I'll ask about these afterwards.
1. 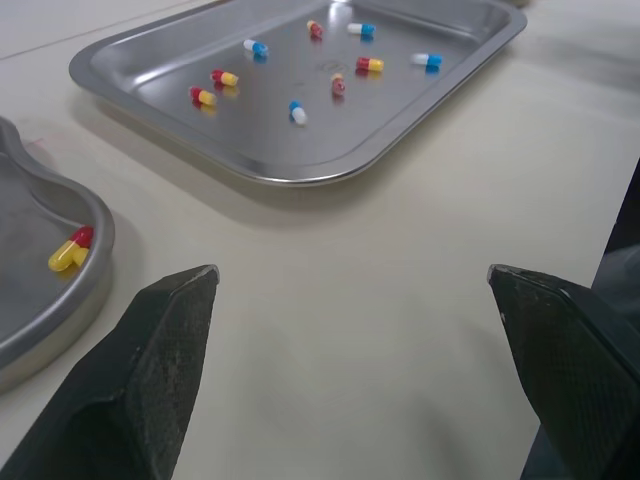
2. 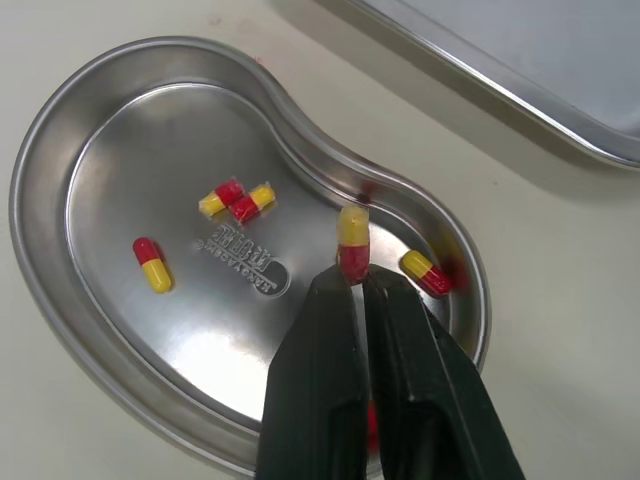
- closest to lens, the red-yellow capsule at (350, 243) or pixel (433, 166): the red-yellow capsule at (350, 243)
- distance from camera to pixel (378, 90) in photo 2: 172 millimetres
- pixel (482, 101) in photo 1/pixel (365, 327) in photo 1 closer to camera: pixel (365, 327) in photo 1
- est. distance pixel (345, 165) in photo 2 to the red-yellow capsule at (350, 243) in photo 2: 51 millimetres
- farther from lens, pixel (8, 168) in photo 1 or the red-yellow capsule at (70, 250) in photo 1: pixel (8, 168) in photo 1
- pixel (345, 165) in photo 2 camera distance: 140 millimetres
